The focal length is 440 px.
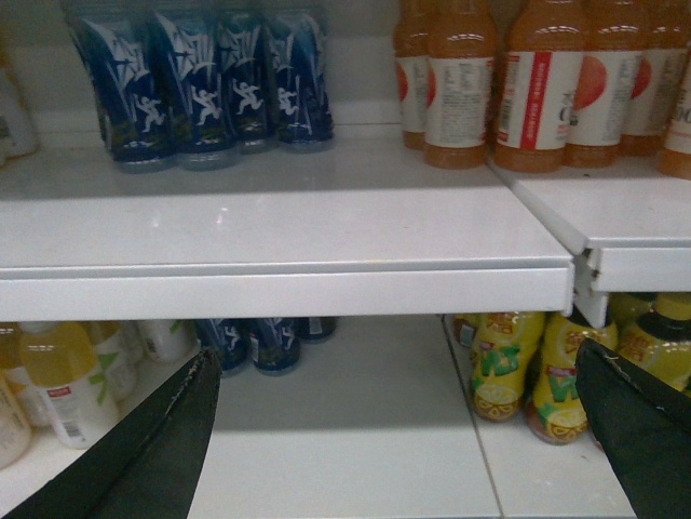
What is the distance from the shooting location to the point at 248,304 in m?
0.292

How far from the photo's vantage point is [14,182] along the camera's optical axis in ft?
1.503

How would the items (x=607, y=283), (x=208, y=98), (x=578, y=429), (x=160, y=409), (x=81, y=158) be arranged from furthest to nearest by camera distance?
(x=81, y=158) > (x=578, y=429) > (x=208, y=98) > (x=607, y=283) > (x=160, y=409)

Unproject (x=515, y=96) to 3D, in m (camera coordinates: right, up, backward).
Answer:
(0.145, 0.156, -0.392)

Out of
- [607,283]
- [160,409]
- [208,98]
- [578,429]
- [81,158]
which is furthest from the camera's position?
[81,158]

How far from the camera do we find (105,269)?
289 millimetres

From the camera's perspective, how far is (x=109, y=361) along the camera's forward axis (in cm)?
52.7

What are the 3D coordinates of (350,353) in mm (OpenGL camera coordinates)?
(-7, -126, -653)

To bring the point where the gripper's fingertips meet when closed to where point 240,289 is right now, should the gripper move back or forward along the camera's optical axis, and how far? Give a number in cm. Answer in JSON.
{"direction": "forward", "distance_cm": 18.9}

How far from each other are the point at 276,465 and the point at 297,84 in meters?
0.430

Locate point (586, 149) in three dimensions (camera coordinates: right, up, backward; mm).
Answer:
(226, 116, -421)

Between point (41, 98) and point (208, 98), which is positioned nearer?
point (208, 98)

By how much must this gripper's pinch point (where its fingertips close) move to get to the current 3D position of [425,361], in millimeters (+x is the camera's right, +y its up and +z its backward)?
(94, -112, -528)

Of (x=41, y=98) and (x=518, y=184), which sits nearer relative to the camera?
(x=518, y=184)

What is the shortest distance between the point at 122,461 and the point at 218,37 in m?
0.460

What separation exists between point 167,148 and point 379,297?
32.7 cm

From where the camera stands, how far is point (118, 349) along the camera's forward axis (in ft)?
1.780

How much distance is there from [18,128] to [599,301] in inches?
26.40

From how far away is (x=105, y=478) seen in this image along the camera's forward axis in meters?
0.063

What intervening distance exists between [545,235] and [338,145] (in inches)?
12.36

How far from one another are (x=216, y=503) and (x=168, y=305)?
28.1cm

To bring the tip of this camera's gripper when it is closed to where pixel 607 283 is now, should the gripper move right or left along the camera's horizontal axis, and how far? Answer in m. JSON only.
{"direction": "right", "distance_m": 0.153}

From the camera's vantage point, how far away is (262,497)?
1.513ft

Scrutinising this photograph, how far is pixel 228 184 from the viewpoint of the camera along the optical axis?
0.434 metres

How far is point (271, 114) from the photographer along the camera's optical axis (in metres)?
0.522

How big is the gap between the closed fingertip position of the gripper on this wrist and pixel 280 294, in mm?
198
